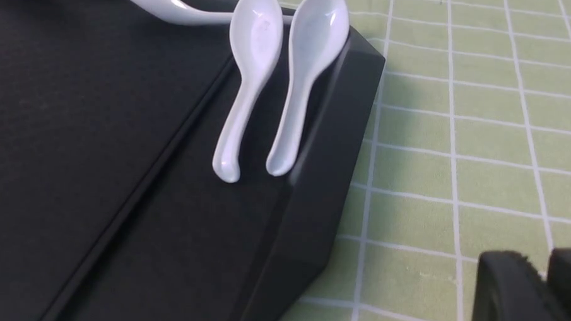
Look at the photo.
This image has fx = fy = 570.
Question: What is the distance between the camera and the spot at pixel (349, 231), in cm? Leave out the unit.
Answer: 29.9

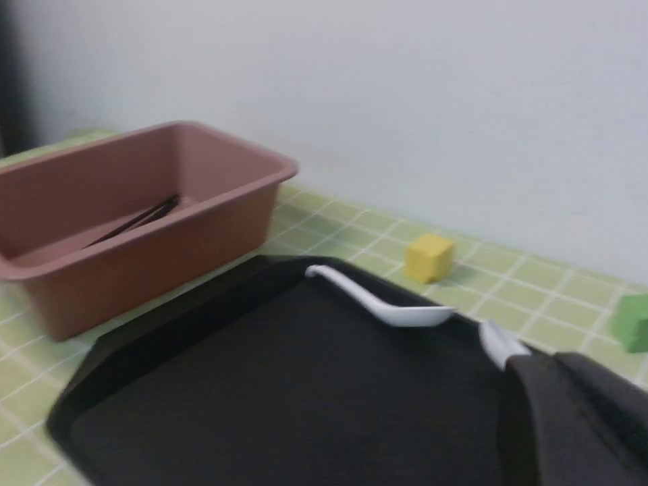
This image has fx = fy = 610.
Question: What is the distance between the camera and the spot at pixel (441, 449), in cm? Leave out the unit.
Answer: 40.6

